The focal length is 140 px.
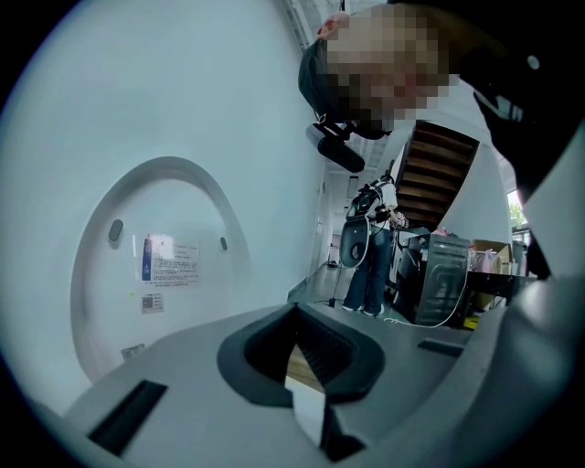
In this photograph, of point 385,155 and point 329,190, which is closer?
point 385,155

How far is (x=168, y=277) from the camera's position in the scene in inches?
8.56

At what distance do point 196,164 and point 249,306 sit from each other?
408mm

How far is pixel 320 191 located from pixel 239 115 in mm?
1928

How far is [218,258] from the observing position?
0.347 metres

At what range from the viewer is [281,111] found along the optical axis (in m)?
0.682

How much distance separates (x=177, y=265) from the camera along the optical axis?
241 millimetres

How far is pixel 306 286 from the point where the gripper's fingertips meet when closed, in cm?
196.6

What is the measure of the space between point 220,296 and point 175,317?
0.443ft

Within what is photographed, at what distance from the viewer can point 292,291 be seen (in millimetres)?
1430

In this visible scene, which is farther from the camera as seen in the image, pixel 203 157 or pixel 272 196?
pixel 272 196

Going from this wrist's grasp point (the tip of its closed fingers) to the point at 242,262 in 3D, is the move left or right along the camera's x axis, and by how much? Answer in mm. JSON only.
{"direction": "left", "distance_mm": 151}

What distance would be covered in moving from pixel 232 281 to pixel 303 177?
1.123 metres

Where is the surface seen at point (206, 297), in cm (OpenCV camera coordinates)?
(-21.3, 15.6, 29.5)

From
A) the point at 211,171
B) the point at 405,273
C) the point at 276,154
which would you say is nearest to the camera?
the point at 211,171

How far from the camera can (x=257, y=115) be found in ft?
1.606

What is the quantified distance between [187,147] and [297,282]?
5.069ft

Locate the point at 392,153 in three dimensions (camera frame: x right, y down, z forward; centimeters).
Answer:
(169.5, -138.4, 182.0)

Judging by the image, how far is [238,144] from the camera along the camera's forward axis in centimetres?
42.8

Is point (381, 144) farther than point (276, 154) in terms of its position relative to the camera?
Yes

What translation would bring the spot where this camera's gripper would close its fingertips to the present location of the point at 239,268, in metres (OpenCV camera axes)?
(-0.160, 0.044, 0.275)

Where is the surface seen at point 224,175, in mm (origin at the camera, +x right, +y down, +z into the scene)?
(-217, -191, 401)

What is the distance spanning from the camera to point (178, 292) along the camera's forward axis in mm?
232

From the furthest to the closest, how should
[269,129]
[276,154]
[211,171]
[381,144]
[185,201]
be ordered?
[381,144]
[276,154]
[269,129]
[211,171]
[185,201]

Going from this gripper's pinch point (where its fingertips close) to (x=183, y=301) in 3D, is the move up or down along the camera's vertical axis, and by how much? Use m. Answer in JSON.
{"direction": "down", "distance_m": 0.091}

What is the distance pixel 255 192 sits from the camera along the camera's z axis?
22.99 inches

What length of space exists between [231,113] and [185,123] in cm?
20.1
